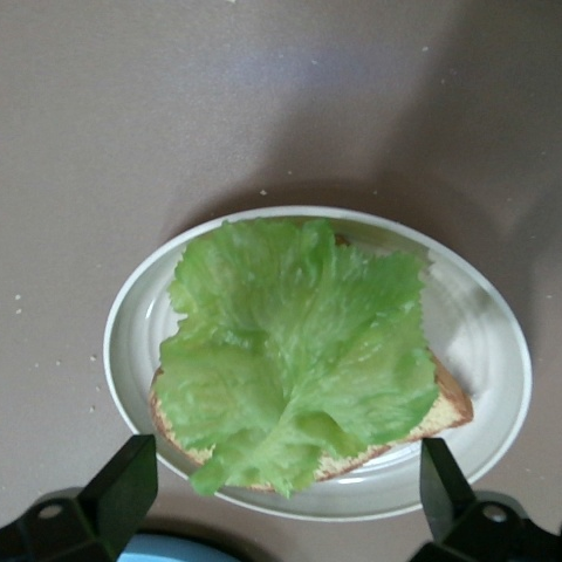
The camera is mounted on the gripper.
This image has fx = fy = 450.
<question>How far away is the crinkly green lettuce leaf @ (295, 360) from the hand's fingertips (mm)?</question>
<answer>39 mm.</answer>
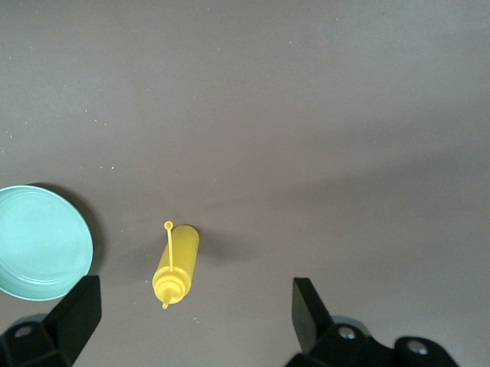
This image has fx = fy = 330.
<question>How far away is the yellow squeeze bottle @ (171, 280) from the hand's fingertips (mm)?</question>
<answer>238 mm.</answer>
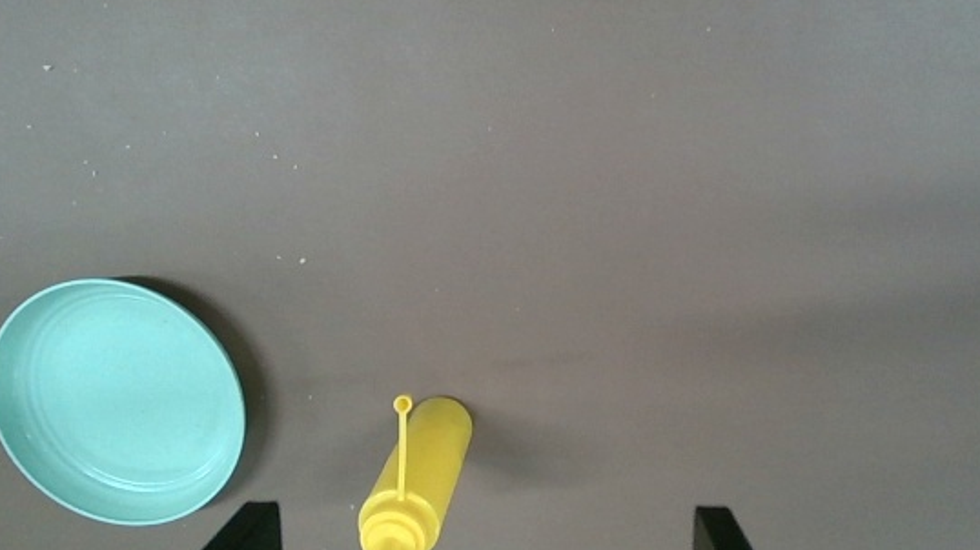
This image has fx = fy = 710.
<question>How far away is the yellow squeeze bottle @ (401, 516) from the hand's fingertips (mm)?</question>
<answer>105 mm.</answer>
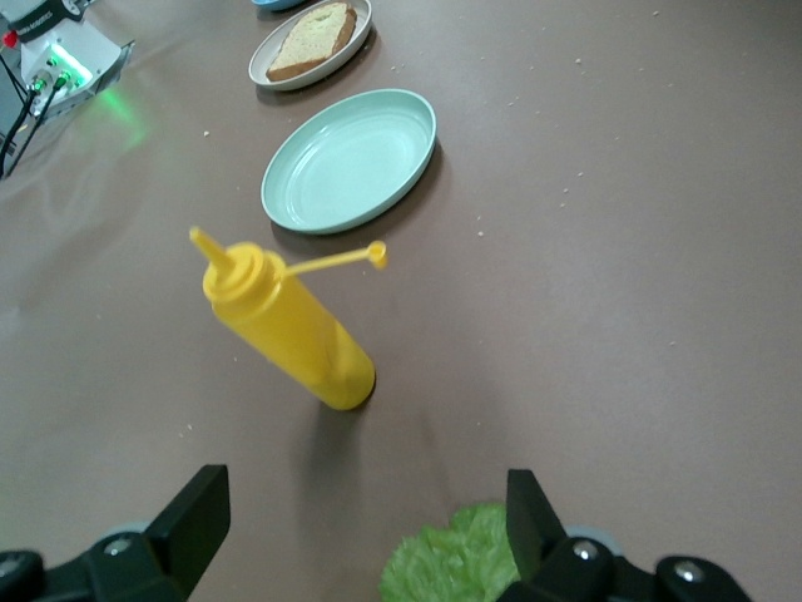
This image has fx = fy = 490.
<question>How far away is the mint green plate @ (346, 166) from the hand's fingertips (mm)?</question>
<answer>410 mm.</answer>
